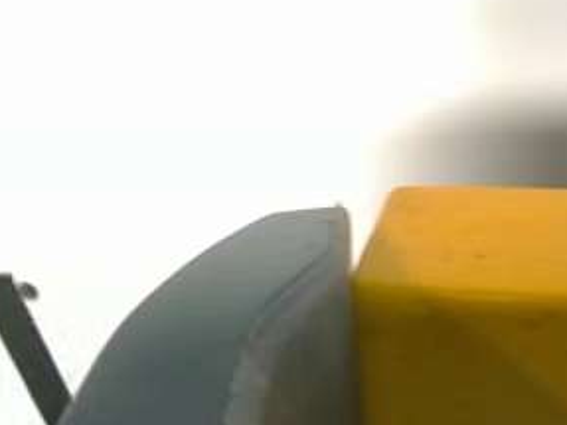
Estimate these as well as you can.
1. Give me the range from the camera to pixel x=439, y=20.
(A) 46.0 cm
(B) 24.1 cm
B
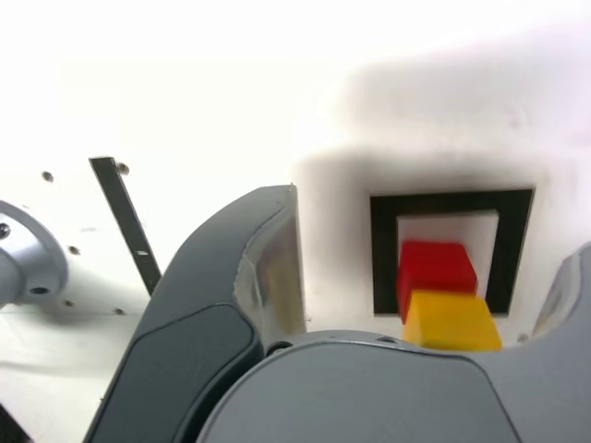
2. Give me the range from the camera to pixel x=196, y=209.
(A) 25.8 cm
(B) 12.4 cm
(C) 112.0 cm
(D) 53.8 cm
A
